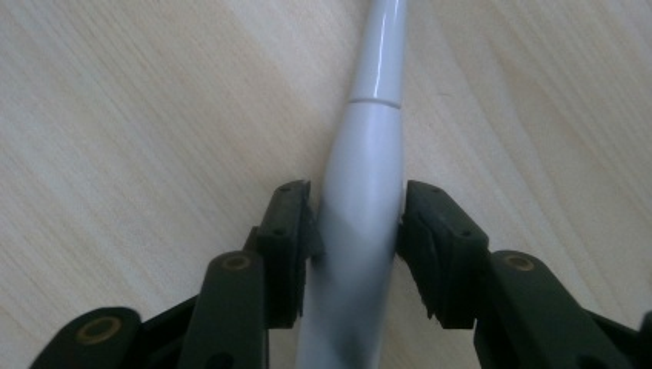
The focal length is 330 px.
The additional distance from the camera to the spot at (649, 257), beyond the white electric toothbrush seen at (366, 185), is 39 mm.
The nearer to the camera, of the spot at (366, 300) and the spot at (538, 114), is the spot at (366, 300).
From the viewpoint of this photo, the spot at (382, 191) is 86 mm away.
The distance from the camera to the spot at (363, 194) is 86 mm.
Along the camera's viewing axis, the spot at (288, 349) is 116 mm out.
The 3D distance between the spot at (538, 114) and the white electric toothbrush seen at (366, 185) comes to 77 mm.
